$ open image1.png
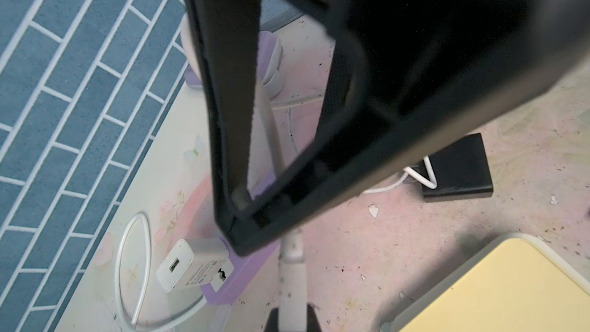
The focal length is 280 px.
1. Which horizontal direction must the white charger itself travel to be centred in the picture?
Right
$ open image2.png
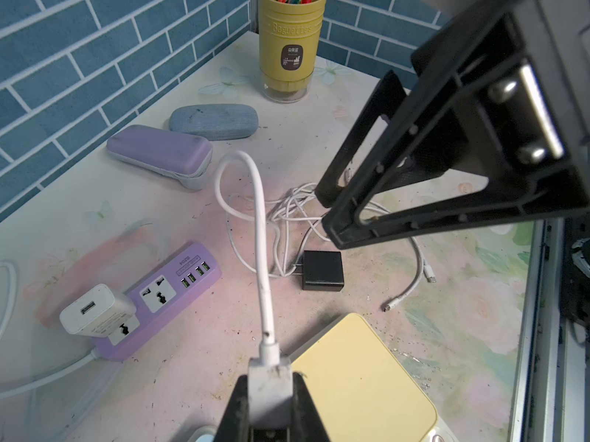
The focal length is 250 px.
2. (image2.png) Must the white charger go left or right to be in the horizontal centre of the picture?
Right
